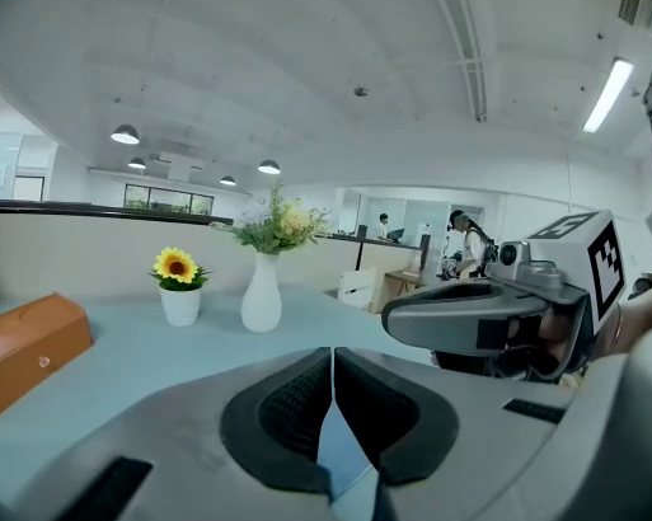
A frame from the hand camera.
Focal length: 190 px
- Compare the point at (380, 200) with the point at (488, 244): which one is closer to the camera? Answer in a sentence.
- The point at (488, 244) is closest.
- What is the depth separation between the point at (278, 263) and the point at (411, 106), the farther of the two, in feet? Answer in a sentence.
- It's 6.3 feet deeper.
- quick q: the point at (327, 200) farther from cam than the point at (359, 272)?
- Yep.
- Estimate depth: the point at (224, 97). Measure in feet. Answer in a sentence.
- The point at (224, 97) sits about 9.4 feet away.
